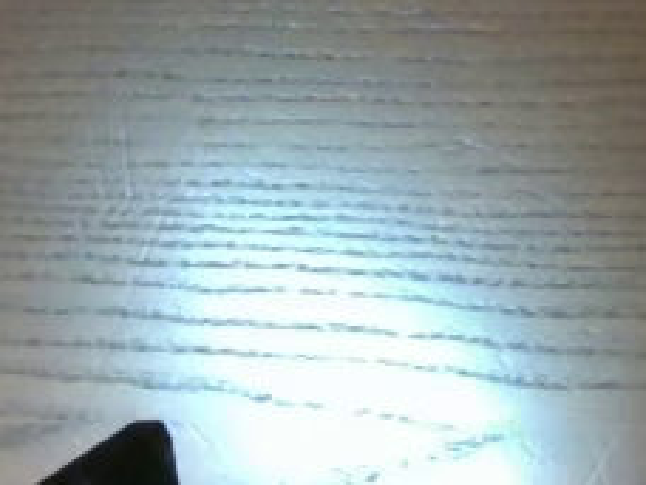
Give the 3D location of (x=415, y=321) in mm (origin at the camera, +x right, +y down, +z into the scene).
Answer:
(24, 20, 232)

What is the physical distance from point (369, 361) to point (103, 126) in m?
0.086

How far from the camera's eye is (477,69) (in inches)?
8.13

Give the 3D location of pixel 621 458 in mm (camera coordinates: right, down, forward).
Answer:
(78, 57, 236)

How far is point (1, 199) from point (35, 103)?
26 millimetres

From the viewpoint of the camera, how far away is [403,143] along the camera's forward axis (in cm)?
21.6

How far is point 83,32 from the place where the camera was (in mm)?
220

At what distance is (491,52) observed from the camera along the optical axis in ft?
0.670

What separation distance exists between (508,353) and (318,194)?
62 mm

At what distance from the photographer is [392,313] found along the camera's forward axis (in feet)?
0.763

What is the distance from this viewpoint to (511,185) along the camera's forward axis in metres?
0.215

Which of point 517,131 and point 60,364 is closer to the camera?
point 517,131

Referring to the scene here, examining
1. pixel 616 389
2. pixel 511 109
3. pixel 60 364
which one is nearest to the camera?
pixel 511 109

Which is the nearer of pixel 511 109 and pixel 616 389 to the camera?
pixel 511 109

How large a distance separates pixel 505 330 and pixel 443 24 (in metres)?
0.078

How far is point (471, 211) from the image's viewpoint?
0.219m

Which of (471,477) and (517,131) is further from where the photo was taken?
(471,477)

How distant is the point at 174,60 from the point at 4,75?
4.0 centimetres

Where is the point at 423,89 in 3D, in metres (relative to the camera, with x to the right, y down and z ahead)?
(0.024, -0.035, 0.211)

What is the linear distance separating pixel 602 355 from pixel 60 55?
148 mm

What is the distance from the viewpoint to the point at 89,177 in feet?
0.766

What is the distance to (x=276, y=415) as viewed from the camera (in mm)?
249

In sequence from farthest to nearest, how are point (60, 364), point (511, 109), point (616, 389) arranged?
point (60, 364) → point (616, 389) → point (511, 109)
